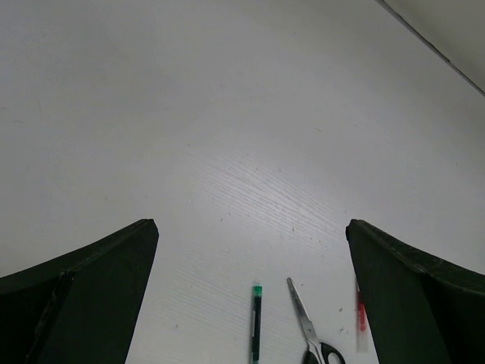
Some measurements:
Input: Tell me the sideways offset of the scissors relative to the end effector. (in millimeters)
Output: Around 74 mm to the right.
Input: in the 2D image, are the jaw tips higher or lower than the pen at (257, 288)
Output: The jaw tips are higher in the 2D image.
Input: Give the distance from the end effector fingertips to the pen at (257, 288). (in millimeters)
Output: Looks like 260 mm.
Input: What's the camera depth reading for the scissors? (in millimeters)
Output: 410 mm.
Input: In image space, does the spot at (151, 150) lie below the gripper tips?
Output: No.
